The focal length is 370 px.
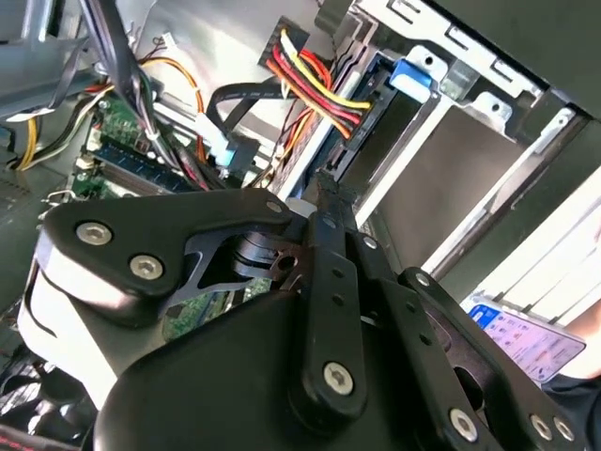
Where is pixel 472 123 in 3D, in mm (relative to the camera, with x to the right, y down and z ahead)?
(113, -65, 242)

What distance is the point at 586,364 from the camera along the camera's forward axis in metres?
0.46

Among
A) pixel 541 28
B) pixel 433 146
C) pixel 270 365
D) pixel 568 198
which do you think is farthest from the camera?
pixel 433 146

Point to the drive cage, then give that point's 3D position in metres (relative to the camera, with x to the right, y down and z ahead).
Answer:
[460, 160], at (0.104, -0.041, 0.238)

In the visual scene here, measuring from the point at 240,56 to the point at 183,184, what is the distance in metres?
0.11

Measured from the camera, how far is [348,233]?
13.1 cm

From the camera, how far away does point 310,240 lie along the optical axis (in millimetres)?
112

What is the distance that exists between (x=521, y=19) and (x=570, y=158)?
6.0 cm

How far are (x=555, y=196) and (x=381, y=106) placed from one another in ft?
0.28

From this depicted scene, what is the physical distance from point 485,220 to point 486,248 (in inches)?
0.52

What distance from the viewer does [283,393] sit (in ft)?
0.21

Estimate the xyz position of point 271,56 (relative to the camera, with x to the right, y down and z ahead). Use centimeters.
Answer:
(-1.2, -7.7, 17.1)

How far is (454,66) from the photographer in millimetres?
155

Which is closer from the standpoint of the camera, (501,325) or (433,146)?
(433,146)

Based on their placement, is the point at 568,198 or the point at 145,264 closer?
the point at 145,264

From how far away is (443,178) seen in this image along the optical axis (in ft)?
0.82

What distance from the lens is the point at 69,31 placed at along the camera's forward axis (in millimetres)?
277

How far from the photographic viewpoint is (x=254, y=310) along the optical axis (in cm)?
7.9
